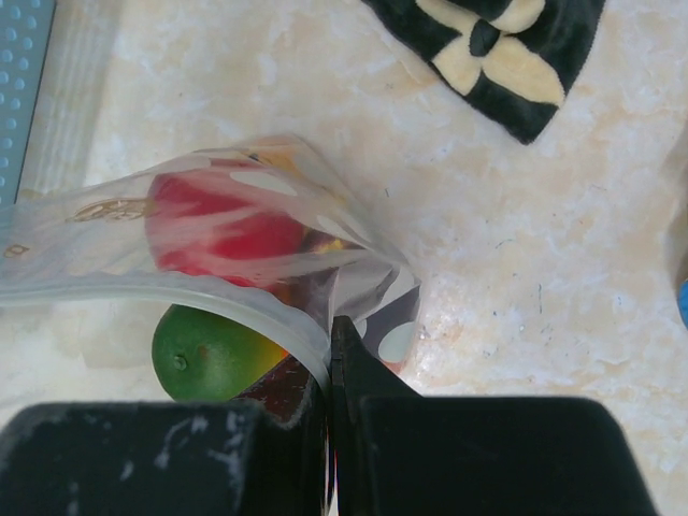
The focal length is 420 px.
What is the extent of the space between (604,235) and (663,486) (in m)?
0.225

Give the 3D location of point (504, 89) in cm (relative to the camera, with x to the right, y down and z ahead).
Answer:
(12.2, -13.0, 31.7)

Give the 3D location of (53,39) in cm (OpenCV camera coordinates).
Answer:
(-22.7, -17.4, 32.5)

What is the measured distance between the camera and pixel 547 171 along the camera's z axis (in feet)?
1.094

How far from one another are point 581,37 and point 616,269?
0.597 feet

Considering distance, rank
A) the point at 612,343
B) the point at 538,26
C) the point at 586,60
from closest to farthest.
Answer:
the point at 538,26, the point at 586,60, the point at 612,343

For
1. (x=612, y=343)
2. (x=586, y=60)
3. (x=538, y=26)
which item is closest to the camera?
(x=538, y=26)

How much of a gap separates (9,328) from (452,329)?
1.217ft

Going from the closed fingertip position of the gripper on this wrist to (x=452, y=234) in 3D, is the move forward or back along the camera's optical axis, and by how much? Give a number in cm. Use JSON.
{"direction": "forward", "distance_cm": 19.0}

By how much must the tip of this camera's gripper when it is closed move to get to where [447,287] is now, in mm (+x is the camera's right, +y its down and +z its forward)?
(88, 1, 195)

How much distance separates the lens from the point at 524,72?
31.7 cm

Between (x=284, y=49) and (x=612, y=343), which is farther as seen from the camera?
(x=612, y=343)

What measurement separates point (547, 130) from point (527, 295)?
0.433ft

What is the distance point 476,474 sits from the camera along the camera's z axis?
0.031 m

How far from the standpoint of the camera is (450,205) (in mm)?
337

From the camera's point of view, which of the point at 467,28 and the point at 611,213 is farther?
the point at 611,213

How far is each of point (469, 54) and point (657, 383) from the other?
311mm

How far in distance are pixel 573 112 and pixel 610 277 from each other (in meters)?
0.137

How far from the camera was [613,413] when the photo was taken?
1.162ft

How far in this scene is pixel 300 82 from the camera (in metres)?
0.328

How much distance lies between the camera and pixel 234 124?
0.331 m

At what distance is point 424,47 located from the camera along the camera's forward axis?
0.307m

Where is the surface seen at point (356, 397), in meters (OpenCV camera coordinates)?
(0.002, 0.024, 0.075)

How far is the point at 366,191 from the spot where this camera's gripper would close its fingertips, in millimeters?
203

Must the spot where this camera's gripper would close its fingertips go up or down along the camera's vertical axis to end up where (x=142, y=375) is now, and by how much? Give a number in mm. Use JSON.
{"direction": "down", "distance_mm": 76}

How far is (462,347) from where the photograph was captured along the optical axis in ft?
1.145
